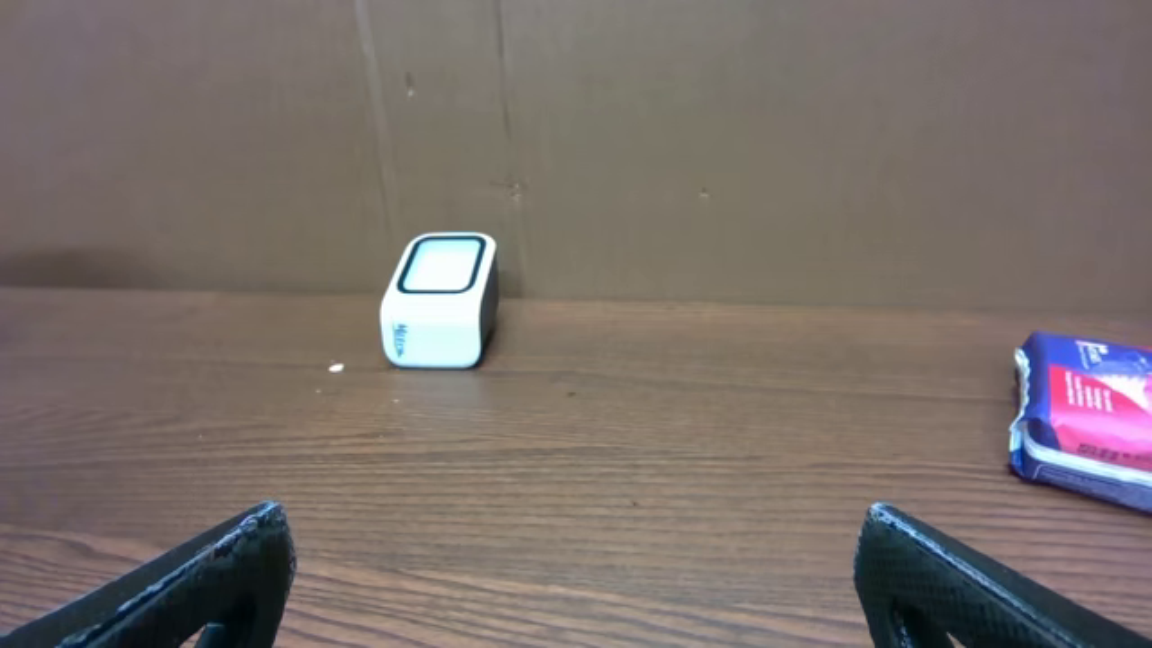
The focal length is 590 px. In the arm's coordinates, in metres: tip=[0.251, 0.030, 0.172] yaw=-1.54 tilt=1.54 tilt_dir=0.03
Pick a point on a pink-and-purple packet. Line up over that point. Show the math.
Pink-and-purple packet: at (1086, 409)
Going straight down, the gripper lands: below the picture
Offset right in the picture ≈ 0.294 m
Offset up in the picture ≈ 0.210 m
Picture right, in the arm's axes = (cos(yaw), sin(yaw)) = (cos(-1.54), sin(-1.54)) = (0.031, -1.000)
Picture up, in the arm's axes = (-sin(yaw), cos(yaw)) = (1.000, 0.031)
Move = offset right × picture right + offset up × picture up = 0.294 × (0.031, -1.000) + 0.210 × (1.000, 0.031) = (0.219, -0.287) m
New position = tip + move = (0.251, 0.030) + (0.219, -0.287) = (0.470, -0.257) m
Distance to move = √(0.219² + (-0.287)²) = 0.361 m
Lined up before moving (within 0.02 m)? 0.361 ≥ 0.02, so no
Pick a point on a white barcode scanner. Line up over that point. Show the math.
White barcode scanner: at (441, 301)
Going straight down, the gripper lands: below the picture
Offset right in the picture ≈ -0.119 m
Offset up in the picture ≈ 0.394 m
Picture right, in the arm's axes = (cos(yaw), sin(yaw)) = (cos(-1.54), sin(-1.54)) = (0.031, -1.000)
Picture up, in the arm's axes = (-sin(yaw), cos(yaw)) = (1.000, 0.031)
Move = offset right × picture right + offset up × picture up = -0.119 × (0.031, -1.000) + 0.394 × (1.000, 0.031) = (0.390, 0.131) m
New position = tip + move = (0.251, 0.030) + (0.390, 0.131) = (0.641, 0.161) m
Distance to move = √(0.390² + 0.131²) = 0.411 m
Lined up before moving (within 0.02 m)? 0.411 ≥ 0.02, so no
